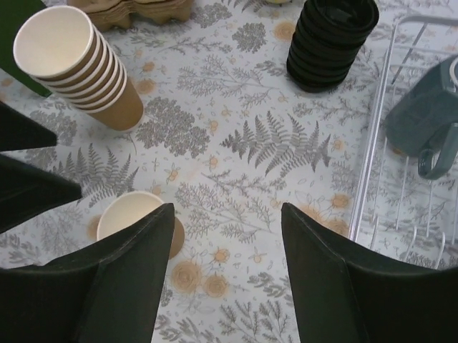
**If the cup @ (136, 204) and the dark mug @ (422, 123) swapped places, which one would move leftward in the picture, the cup @ (136, 204) or the dark mug @ (422, 123)?
Options: the dark mug | the cup**
the dark mug

**Which direction, as seen by the camera, would carry the dark mug @ (422, 123) away from the cup @ (136, 204) rather than toward it: right or left?
Options: left | right**
right

